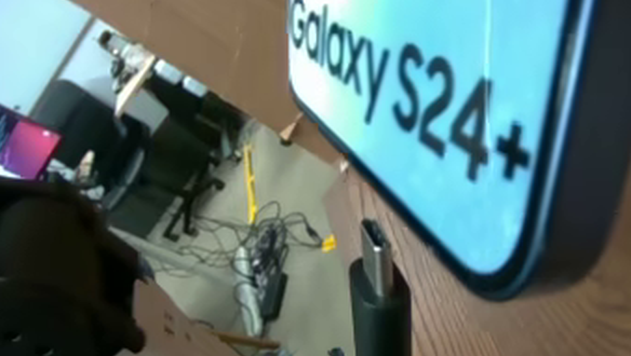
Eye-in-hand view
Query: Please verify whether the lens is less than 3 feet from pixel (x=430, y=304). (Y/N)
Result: Y
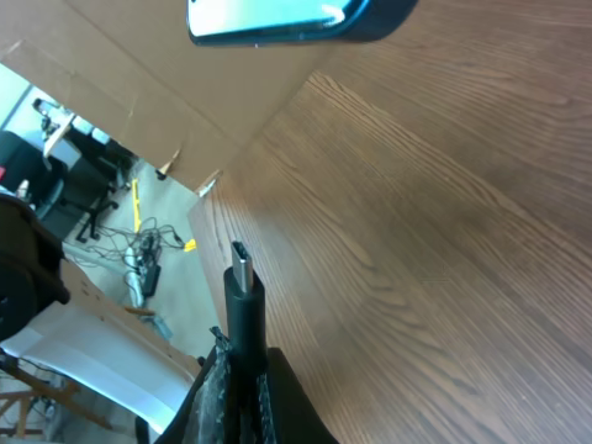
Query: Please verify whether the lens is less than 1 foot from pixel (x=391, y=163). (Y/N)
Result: N
